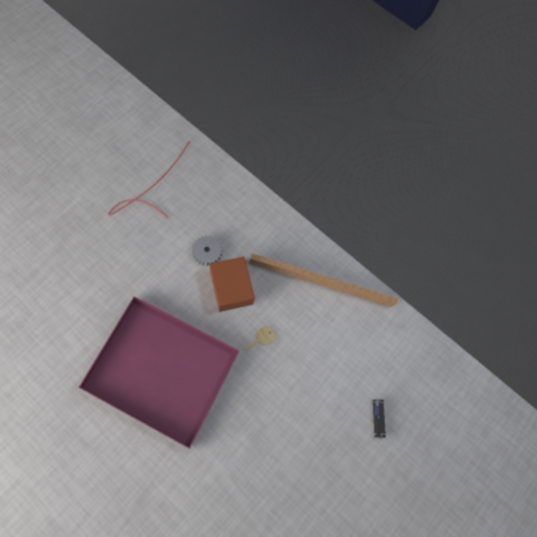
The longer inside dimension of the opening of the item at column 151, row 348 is 16.9 cm.
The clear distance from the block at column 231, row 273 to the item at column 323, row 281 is 0.9 cm.
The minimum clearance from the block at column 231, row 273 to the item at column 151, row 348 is 3.9 cm.
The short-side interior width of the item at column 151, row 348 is 14.2 cm.
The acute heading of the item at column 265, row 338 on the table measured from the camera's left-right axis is 33 degrees.
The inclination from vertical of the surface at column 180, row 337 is 90 degrees.
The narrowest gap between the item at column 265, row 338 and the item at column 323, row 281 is 8.5 cm.
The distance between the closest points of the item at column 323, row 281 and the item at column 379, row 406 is 13.7 cm.
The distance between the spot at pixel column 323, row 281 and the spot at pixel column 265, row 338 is 12.1 cm.
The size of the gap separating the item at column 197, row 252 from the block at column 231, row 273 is 0.8 cm.
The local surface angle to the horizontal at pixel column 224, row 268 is 0 degrees.
